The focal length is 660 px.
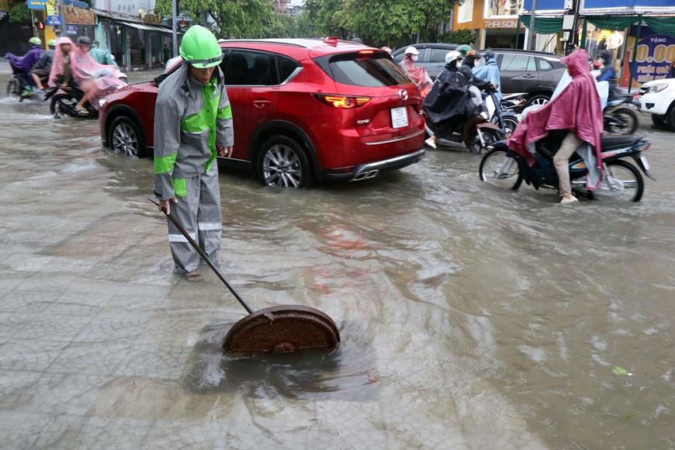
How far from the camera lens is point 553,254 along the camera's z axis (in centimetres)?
567

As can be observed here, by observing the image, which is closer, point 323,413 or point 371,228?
point 323,413

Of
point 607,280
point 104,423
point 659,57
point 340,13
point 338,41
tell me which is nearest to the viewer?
point 104,423

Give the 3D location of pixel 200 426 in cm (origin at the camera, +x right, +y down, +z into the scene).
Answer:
(-62, 92, 299)

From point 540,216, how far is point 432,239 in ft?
5.22

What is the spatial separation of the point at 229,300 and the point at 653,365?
2.64 meters

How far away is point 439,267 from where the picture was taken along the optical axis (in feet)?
17.2

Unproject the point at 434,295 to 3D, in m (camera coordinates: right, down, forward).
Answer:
(0.68, 0.50, 4.65)

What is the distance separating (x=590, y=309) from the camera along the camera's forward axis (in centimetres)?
449

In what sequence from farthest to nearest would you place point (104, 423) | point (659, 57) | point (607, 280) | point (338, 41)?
1. point (659, 57)
2. point (338, 41)
3. point (607, 280)
4. point (104, 423)

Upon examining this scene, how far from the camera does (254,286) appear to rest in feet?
15.4

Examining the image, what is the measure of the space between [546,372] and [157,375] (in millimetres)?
2102

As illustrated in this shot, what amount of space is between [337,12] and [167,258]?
50.1 m

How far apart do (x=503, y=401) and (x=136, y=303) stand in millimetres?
2397

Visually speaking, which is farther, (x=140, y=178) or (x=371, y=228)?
(x=140, y=178)

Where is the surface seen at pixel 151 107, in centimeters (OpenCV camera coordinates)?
(-241, -152, 852)

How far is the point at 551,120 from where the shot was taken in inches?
282

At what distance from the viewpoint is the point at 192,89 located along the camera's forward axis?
4.37 metres

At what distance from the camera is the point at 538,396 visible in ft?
11.1

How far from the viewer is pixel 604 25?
25.1 m

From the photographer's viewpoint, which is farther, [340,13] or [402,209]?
[340,13]

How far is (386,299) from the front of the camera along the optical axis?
456 centimetres

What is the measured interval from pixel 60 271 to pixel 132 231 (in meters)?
1.15
